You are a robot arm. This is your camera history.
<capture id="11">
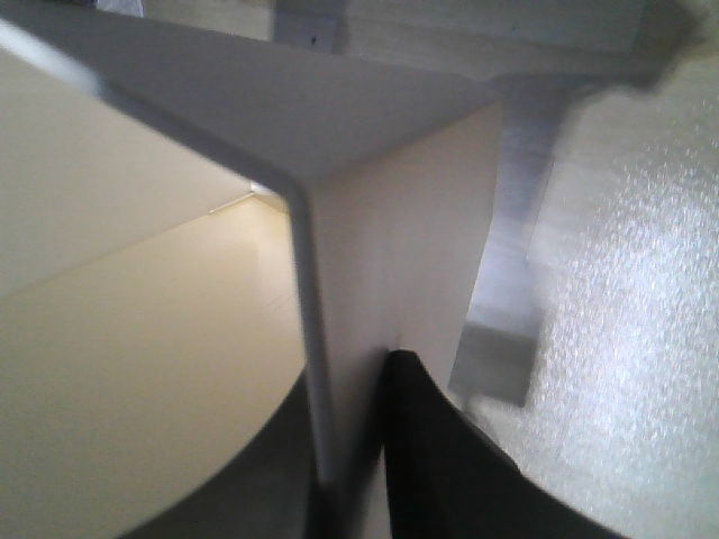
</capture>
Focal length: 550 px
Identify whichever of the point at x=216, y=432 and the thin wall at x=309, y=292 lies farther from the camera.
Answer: the point at x=216, y=432
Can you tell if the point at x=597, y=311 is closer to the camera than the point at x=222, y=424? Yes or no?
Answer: no
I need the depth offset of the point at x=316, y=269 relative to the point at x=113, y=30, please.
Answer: roughly -5.2 cm
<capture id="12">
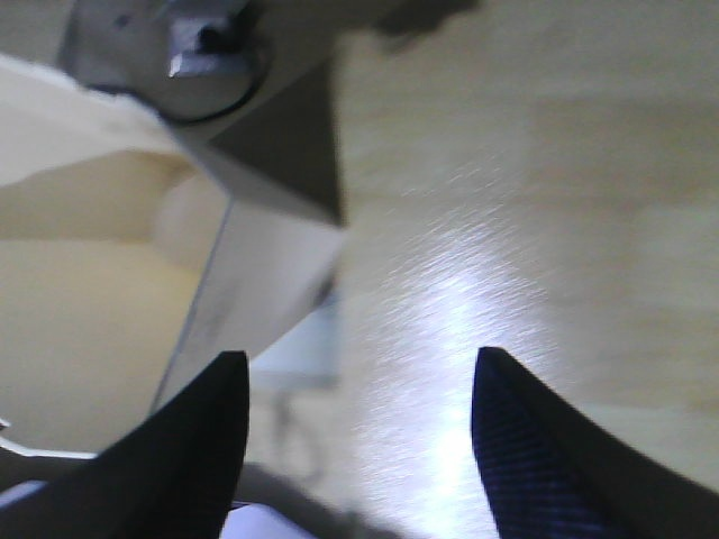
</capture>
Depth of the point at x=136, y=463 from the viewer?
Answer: roughly 7.6 cm
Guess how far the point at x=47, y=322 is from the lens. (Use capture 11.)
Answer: roughly 34.4 cm
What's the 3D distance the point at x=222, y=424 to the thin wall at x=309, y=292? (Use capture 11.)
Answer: roughly 22.6 cm
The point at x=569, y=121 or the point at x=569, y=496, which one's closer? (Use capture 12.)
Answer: the point at x=569, y=496
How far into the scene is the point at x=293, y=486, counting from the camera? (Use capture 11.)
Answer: roughly 6.9 cm
